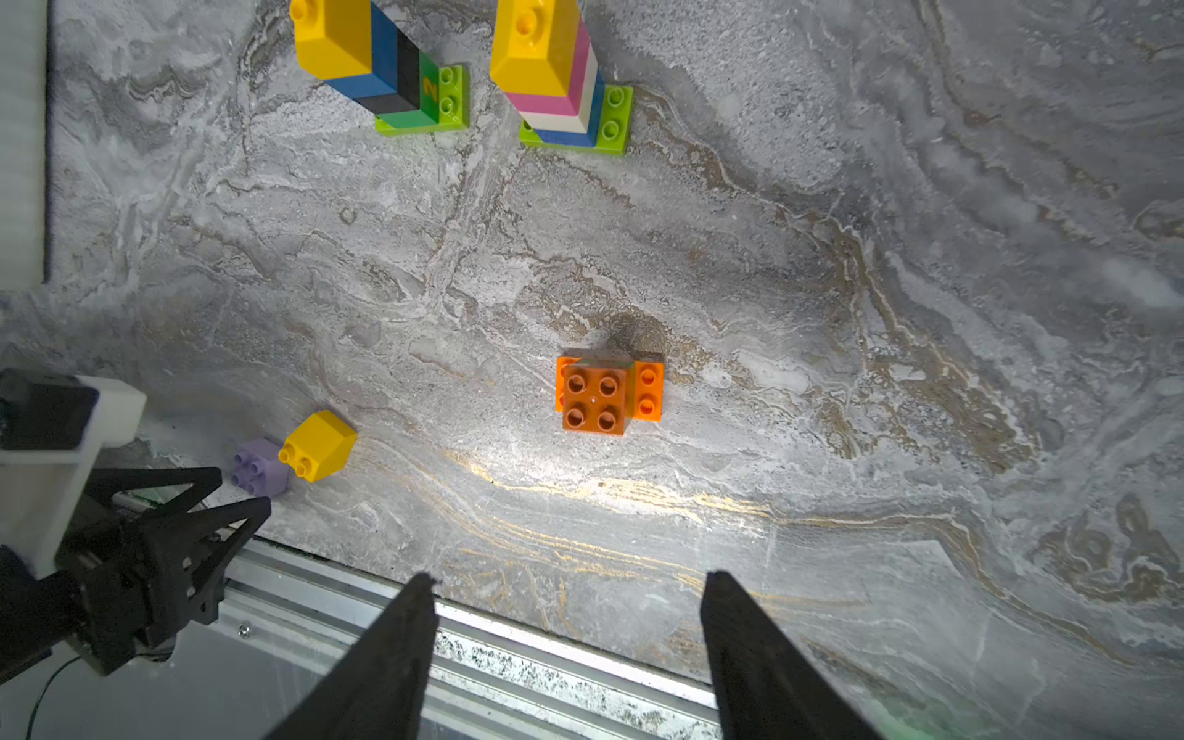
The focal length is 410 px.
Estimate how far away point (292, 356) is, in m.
0.32
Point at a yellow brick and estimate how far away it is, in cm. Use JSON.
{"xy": [536, 29], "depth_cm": 14.9}
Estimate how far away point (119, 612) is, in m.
0.23
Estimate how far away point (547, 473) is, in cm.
27.1
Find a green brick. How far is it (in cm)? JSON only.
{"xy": [618, 96], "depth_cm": 22.8}
